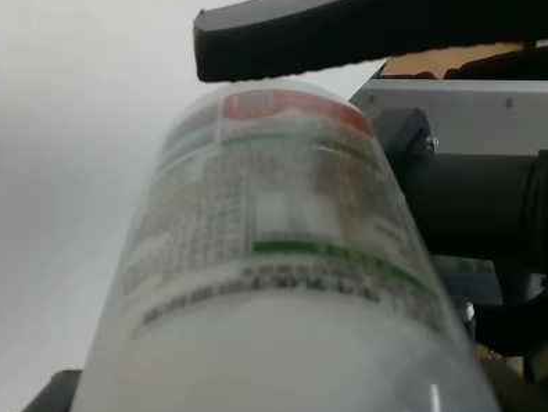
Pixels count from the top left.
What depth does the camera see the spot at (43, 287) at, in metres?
The distance between the lens and the spot at (43, 287) is 0.381 metres.
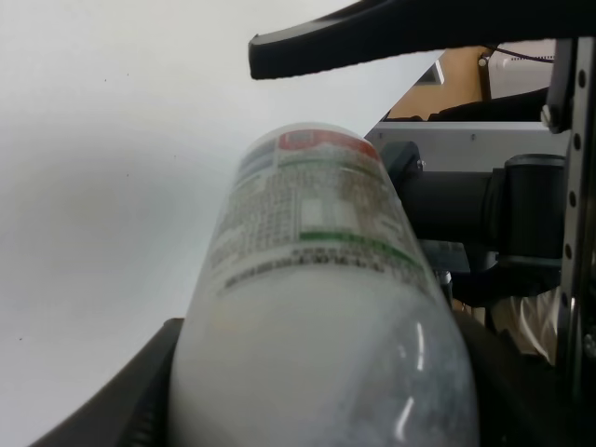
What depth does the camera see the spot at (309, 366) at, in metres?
The distance between the lens and the spot at (309, 366) is 0.083 metres.
